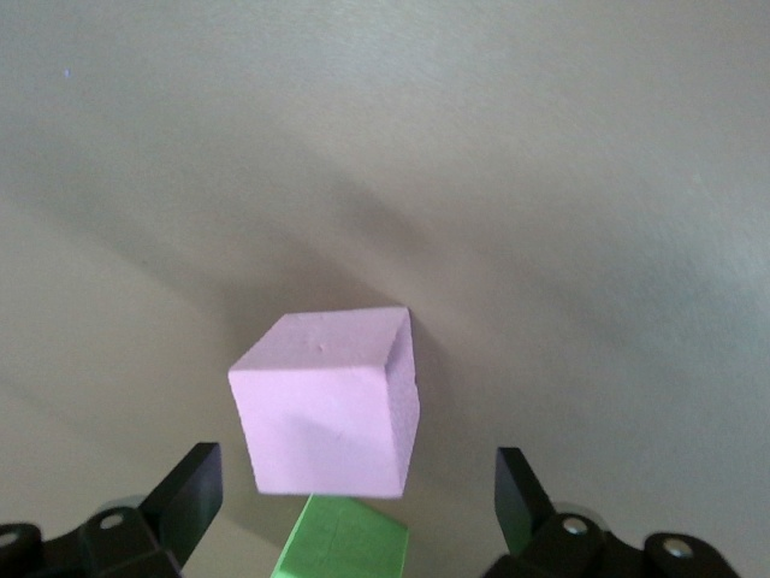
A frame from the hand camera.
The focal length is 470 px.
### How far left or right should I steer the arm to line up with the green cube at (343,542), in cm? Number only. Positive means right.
-1.3

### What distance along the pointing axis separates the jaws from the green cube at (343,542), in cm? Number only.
7.1

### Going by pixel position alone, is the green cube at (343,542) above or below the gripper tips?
below

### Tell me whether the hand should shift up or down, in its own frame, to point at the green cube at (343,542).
down

